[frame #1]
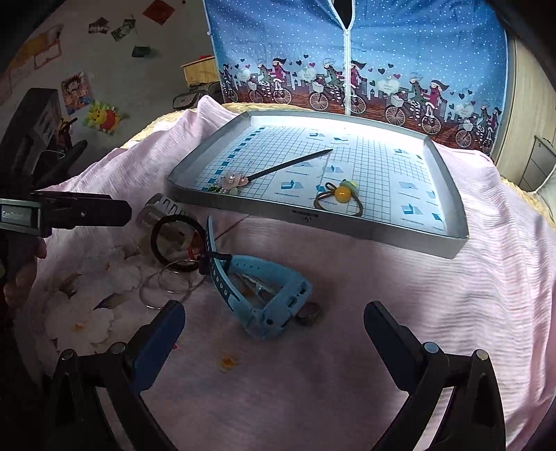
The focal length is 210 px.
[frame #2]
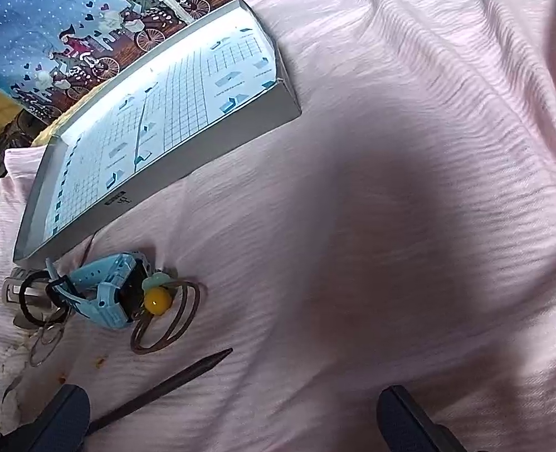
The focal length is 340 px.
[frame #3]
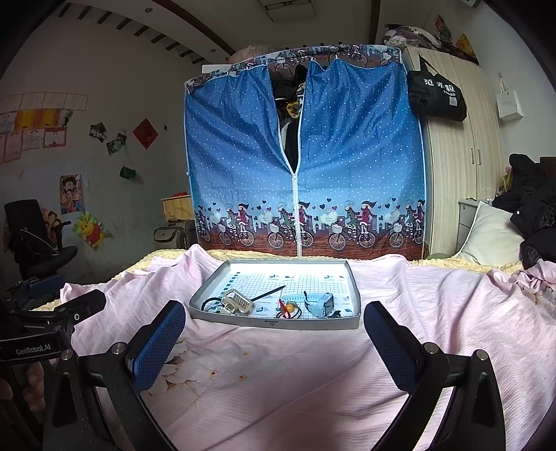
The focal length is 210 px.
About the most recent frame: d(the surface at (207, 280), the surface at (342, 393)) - 409 millimeters
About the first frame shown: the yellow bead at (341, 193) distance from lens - 214 millimeters
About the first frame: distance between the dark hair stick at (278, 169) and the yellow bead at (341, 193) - 97 millimeters
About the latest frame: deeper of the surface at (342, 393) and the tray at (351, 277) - The tray at (351, 277)
